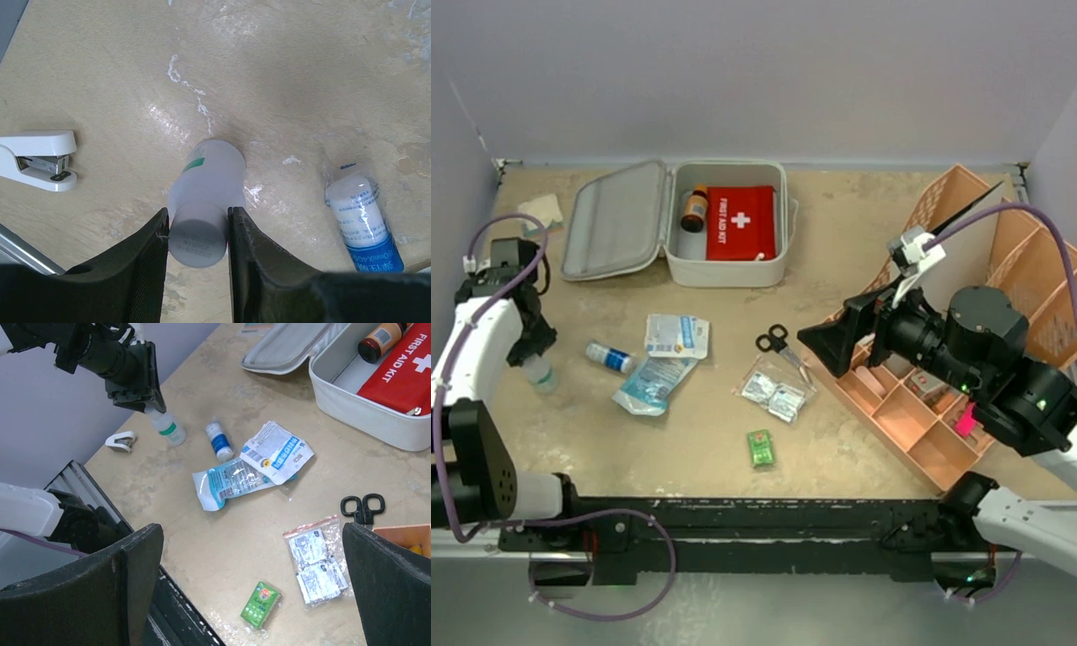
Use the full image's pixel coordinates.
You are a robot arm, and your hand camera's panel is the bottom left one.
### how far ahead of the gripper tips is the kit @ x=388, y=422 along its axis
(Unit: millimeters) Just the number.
274

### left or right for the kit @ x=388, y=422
right

